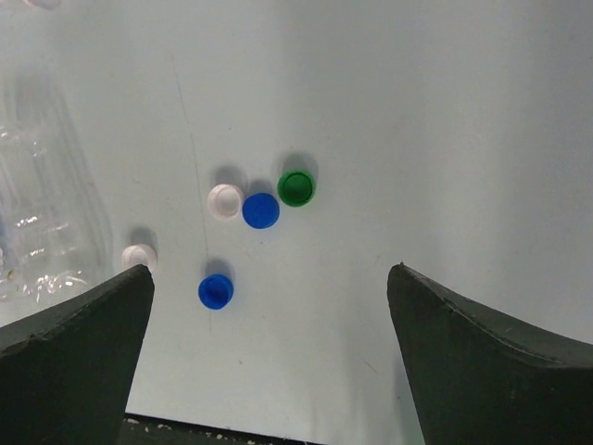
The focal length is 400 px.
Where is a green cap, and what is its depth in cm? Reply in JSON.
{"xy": [295, 184], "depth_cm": 32.9}
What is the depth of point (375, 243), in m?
0.32
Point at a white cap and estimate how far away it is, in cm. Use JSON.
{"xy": [224, 198], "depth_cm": 35.0}
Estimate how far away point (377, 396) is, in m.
0.34
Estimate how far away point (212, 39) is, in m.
0.34
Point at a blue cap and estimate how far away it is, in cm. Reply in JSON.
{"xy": [259, 208], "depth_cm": 33.6}
